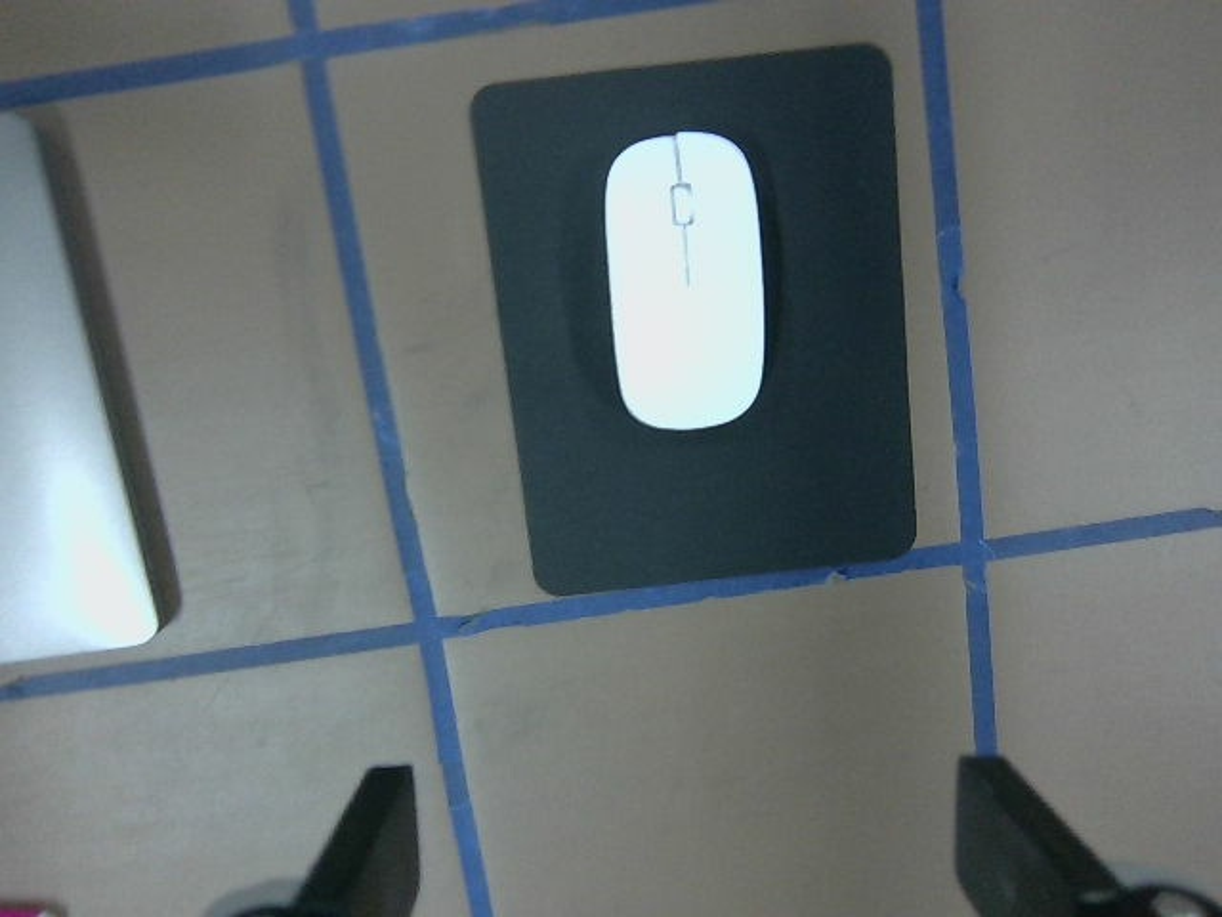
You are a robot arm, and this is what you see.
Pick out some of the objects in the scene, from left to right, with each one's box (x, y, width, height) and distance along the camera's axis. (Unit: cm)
1. silver laptop: [0, 113, 158, 550], 36.2 cm
2. black mouse pad: [472, 46, 443, 548], 36.9 cm
3. white computer mouse: [605, 132, 159, 298], 33.9 cm

